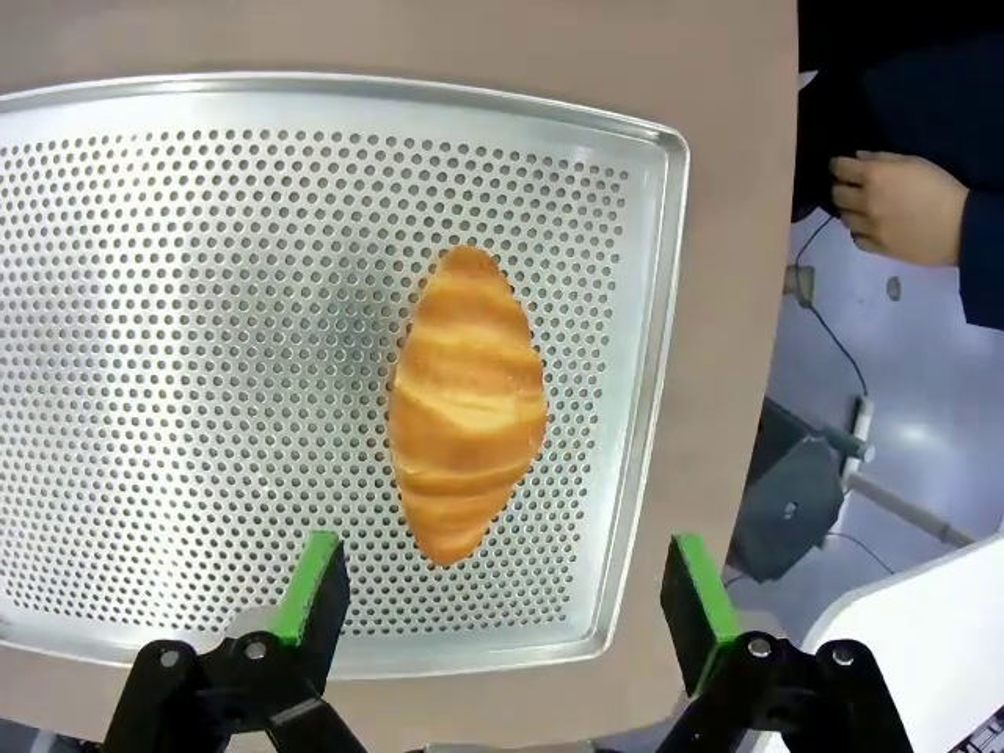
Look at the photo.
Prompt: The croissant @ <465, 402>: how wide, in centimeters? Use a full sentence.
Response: For the croissant @ <465, 402>, the width is 6.7 centimeters.

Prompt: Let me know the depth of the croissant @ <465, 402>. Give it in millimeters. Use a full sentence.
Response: The range from the camera to the croissant @ <465, 402> is 222 millimeters.

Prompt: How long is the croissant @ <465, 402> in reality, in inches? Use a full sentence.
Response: End to end, the croissant @ <465, 402> spans about 5.5 inches.

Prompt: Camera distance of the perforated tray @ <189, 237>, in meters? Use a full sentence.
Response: Along the camera's viewing axis, the perforated tray @ <189, 237> is 0.220 meters out.

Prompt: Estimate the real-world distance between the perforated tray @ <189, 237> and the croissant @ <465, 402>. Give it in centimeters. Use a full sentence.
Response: The Euclidean distance from the perforated tray @ <189, 237> to the croissant @ <465, 402> measures 14.4 centimeters.

